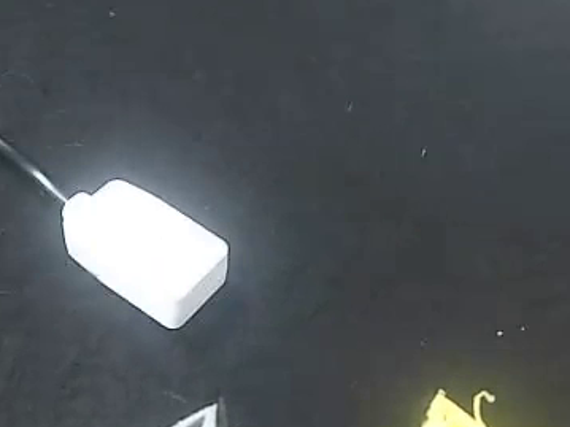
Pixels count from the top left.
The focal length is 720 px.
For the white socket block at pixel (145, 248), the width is 0.033 m.
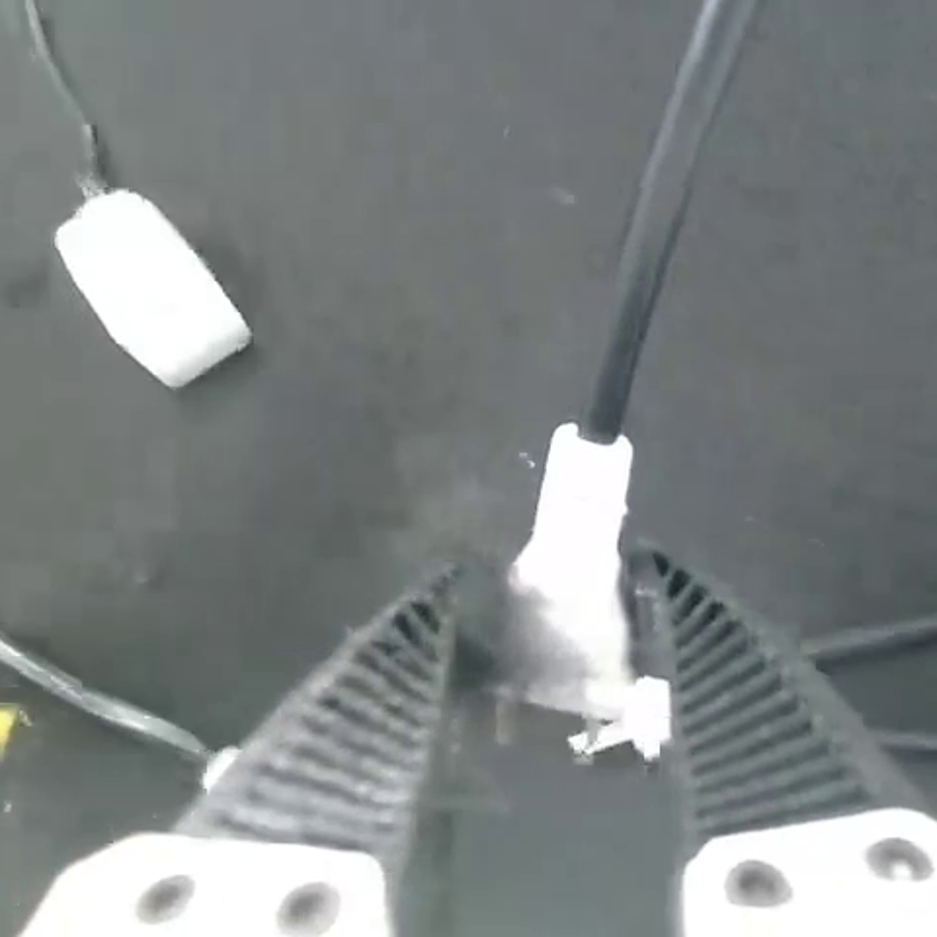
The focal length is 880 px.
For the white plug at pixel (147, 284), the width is 0.031 m.
